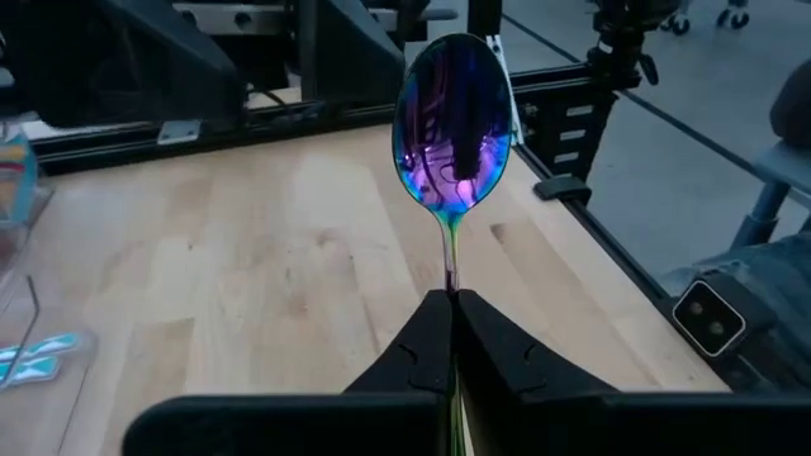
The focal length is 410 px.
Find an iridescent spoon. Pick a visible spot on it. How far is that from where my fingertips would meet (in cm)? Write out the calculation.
Where the fingertips would meet: at (446, 303), depth ≈ 11.0 cm
Iridescent spoon: at (451, 114), depth ≈ 10.4 cm
Forward = object depth − fingertip depth = 10.4 − 11.0 = -0.6 cm
Right of the fingertips ≈ 0.1 cm
Down from the fingertips ≈ -4.9 cm
Total distance = √(forward² + right² + down²) = √((-0.6)² + 0.1² + (-4.9)²) = 4.9 cm
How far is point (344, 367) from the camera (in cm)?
30.4
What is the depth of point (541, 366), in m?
0.065
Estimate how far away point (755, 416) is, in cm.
3.4
